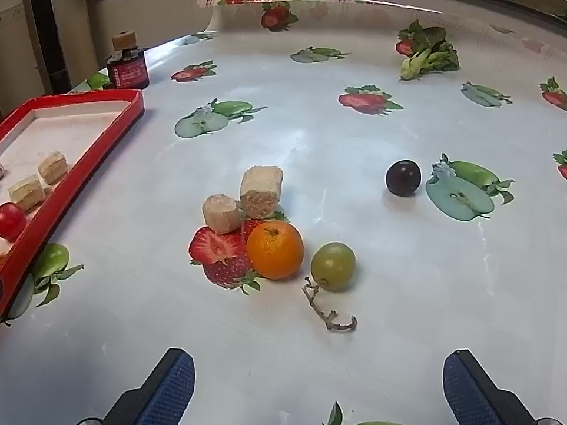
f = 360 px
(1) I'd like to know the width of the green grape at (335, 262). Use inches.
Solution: 1.0
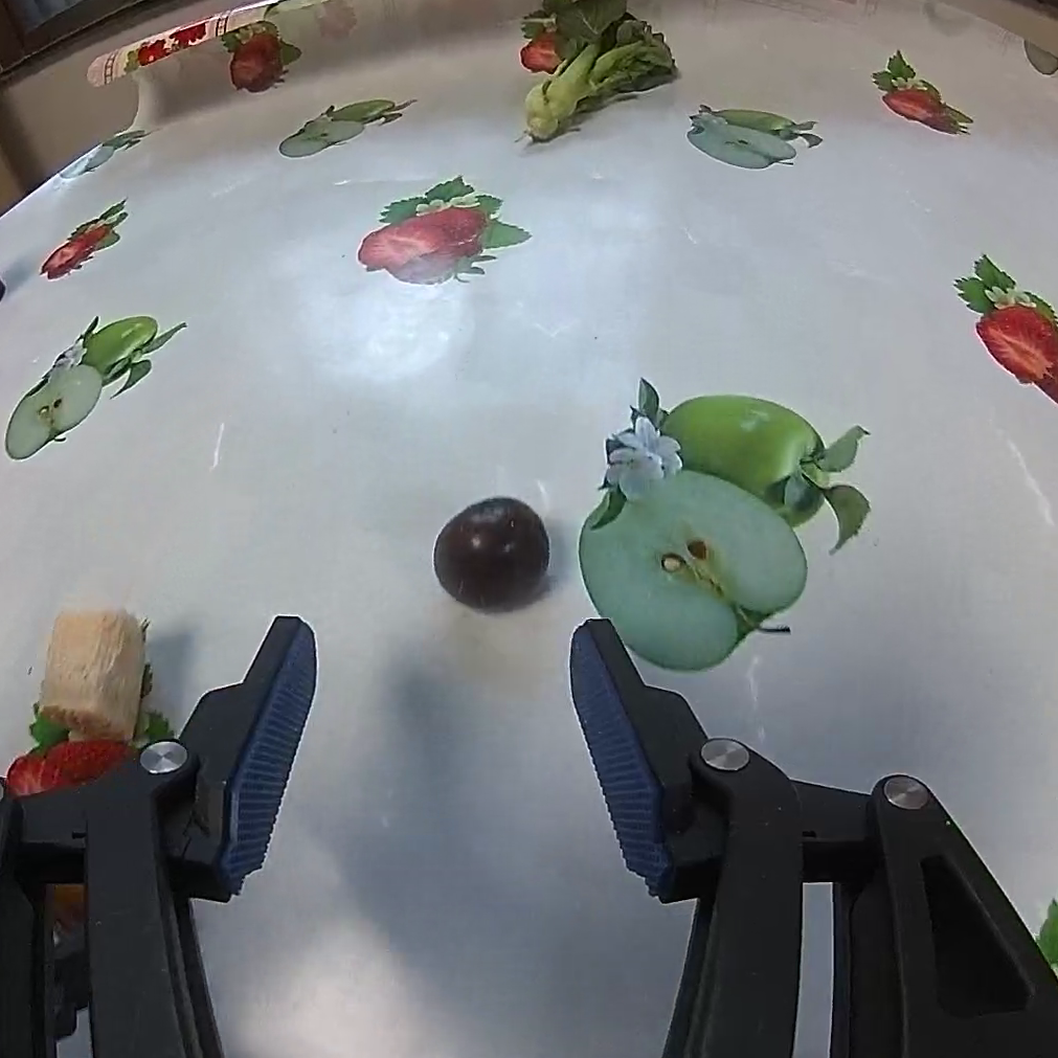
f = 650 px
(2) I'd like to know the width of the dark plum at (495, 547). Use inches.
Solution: 1.1
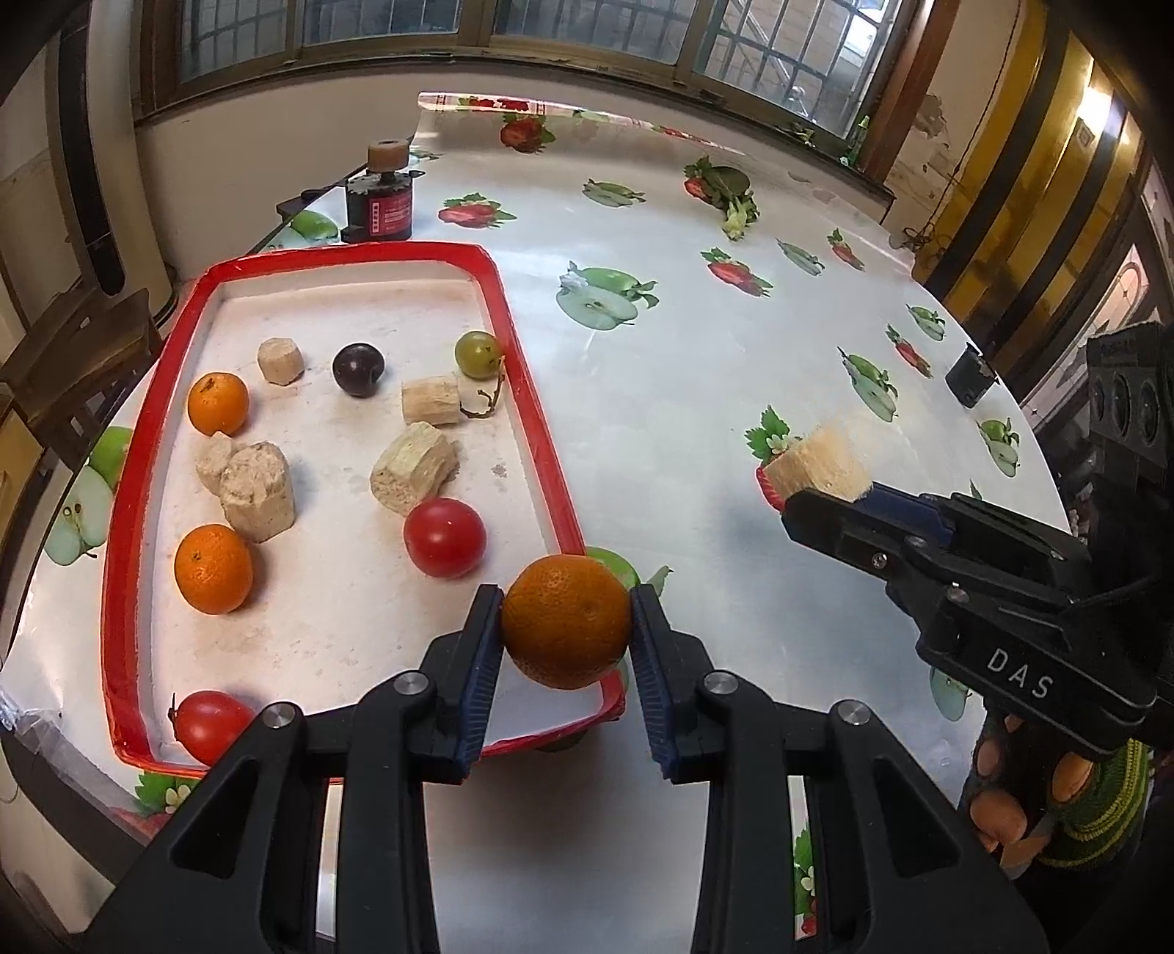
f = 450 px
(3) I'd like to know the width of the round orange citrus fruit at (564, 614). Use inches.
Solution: 1.3
